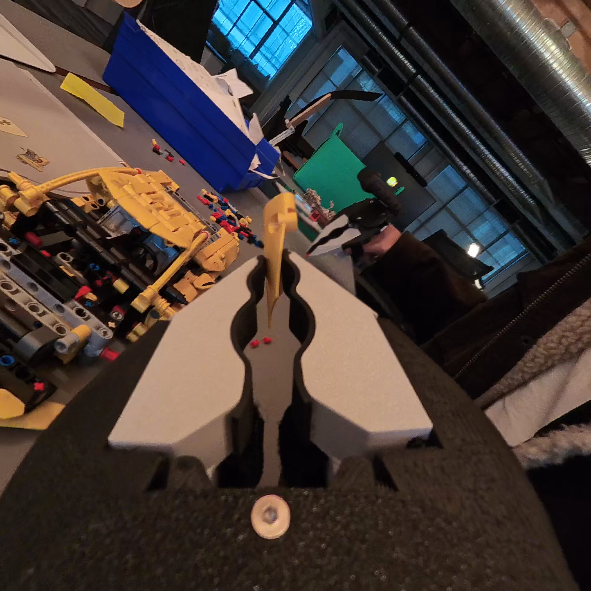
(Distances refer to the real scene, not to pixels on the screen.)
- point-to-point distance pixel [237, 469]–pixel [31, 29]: 63.6 cm
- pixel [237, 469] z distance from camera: 20.5 cm
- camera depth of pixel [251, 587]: 4.4 cm
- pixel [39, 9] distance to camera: 249.5 cm
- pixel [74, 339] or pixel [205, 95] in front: Pixel [74, 339]
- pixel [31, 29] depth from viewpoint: 43.6 cm
